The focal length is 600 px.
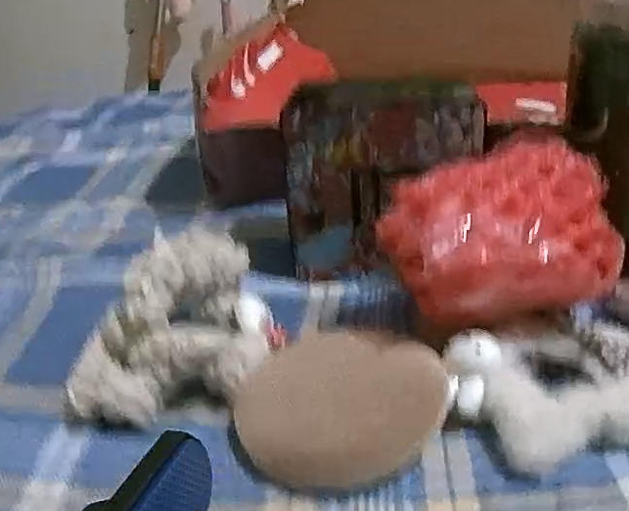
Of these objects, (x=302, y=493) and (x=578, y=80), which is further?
(x=578, y=80)

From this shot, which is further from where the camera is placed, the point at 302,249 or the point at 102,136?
the point at 102,136

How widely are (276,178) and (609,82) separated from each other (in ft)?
0.496

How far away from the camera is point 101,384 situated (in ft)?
0.493

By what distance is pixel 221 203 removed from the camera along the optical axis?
0.284 m

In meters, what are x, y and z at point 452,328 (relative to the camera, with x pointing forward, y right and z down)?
(0.162, 0.038, 0.020)

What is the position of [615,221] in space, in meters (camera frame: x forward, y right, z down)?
(0.183, 0.099, -0.012)

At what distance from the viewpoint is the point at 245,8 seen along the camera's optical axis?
1311 millimetres

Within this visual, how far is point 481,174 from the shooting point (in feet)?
0.516

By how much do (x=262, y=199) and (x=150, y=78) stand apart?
108.0cm

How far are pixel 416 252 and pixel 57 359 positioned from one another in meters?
0.123

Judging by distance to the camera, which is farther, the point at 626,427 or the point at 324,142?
the point at 324,142

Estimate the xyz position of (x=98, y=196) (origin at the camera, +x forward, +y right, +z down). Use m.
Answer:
(0.313, -0.119, -0.032)

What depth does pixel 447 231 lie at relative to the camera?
146mm

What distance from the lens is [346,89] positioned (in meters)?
0.204

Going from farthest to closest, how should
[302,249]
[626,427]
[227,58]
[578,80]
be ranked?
[227,58] > [302,249] > [578,80] > [626,427]

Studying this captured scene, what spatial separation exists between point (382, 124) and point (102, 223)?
156 millimetres

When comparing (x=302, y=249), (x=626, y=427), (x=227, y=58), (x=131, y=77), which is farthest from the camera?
(x=131, y=77)

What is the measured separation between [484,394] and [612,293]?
0.191 feet

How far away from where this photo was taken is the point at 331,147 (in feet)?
0.636

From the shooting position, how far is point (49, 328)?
0.202 meters

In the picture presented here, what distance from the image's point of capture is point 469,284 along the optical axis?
0.477ft

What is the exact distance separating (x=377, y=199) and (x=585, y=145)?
72 millimetres
